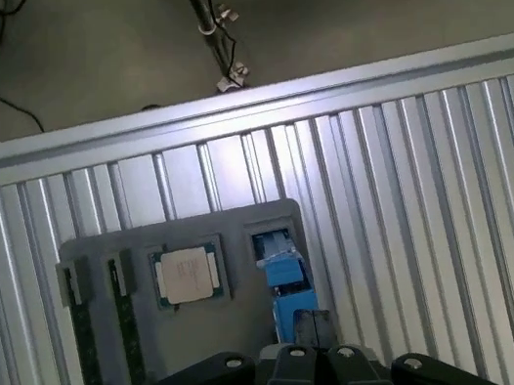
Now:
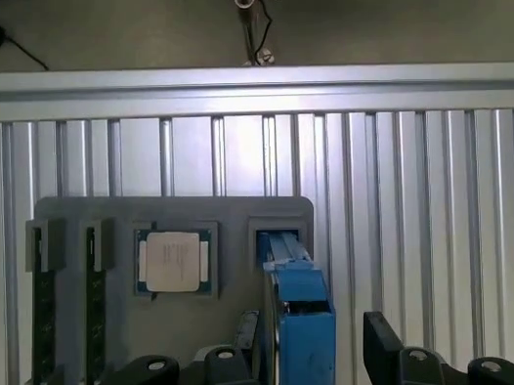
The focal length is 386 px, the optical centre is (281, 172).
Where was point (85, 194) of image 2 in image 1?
[100, 232]
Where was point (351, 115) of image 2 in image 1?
[317, 119]
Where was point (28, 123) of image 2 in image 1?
[39, 180]
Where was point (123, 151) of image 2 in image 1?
[125, 189]
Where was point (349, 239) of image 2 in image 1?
[335, 227]
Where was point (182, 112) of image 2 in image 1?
[169, 146]
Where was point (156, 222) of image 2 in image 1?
[166, 244]
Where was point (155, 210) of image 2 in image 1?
[163, 234]
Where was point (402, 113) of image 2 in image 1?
[361, 109]
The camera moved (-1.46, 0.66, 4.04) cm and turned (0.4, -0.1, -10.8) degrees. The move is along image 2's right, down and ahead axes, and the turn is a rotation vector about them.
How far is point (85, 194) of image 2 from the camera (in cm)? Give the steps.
Same point in image 1: (100, 232)
Lens distortion: small
With the camera's turn undone = (100, 232) rotated by (-0.4, 0.1, 10.8) degrees = (92, 200)
Shift in x = 92 − 85 = 7 px, too small to triangulate
Estimated depth ≈ 28.8 cm
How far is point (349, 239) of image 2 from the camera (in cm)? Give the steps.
Same point in image 1: (335, 227)
Lens distortion: small
With the camera's turn undone = (335, 227) rotated by (-0.4, 0.1, 10.8) degrees = (324, 239)
Shift in x = 324 − 349 = -25 px
Pixels from centre = 324 − 281 = 43 px
Depth = (focal length × move right − pixels from centre × move ahead) / shift = (386 × (-1.46) − 43 × 4.04) / (-25) = (-563.56 − 173.72) / (-25) = -737.28 / (-25) = 29.5 cm
